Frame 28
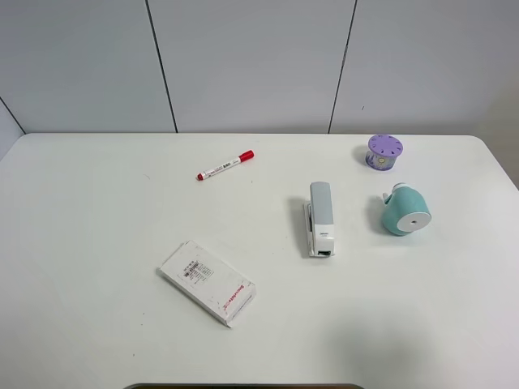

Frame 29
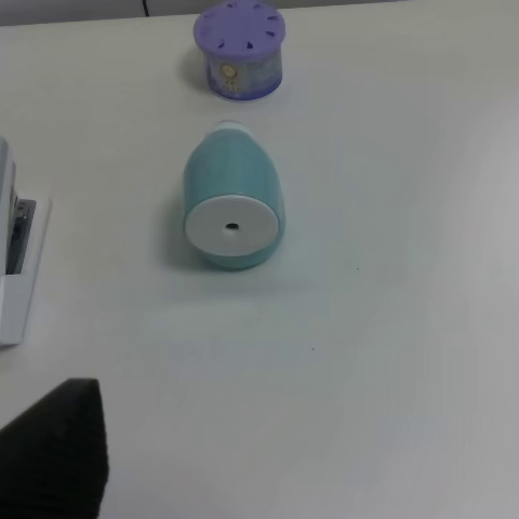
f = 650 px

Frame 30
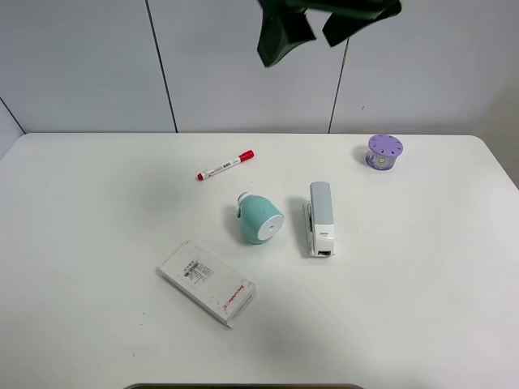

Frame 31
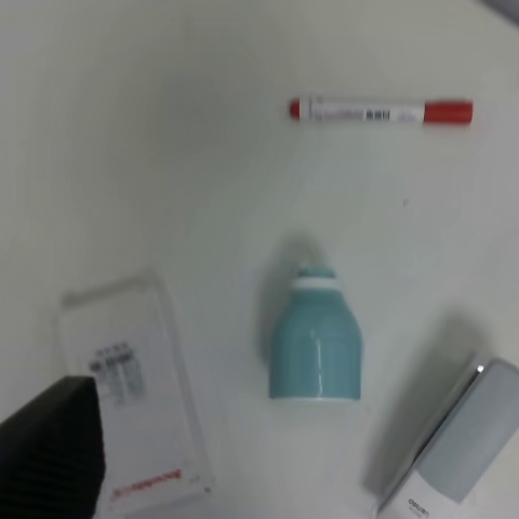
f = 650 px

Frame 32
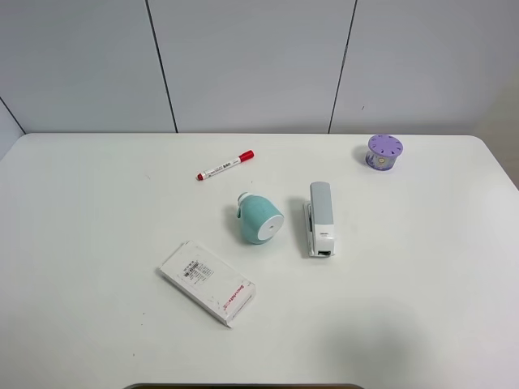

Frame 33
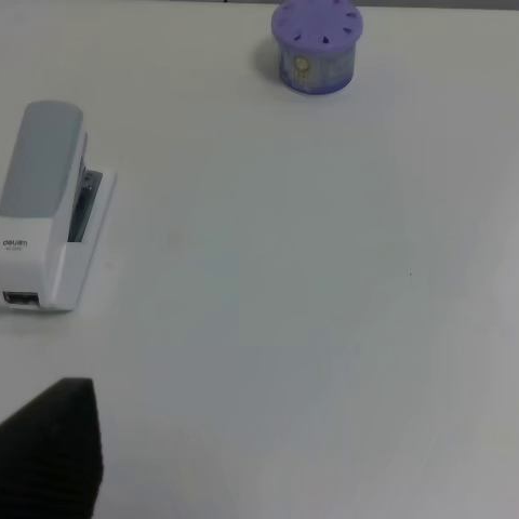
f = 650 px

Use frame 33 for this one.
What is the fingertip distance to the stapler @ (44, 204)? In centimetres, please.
Approx. 33.3 cm
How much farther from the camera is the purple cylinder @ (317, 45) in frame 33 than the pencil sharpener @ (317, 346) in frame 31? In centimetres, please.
12.6 cm
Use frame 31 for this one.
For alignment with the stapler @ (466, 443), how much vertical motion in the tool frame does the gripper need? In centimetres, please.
17.8 cm down
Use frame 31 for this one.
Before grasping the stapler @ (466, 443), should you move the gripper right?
Yes
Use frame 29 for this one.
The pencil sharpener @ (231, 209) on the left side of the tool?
Yes
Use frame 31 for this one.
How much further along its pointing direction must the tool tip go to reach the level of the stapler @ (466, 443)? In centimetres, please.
Approx. 22.5 cm
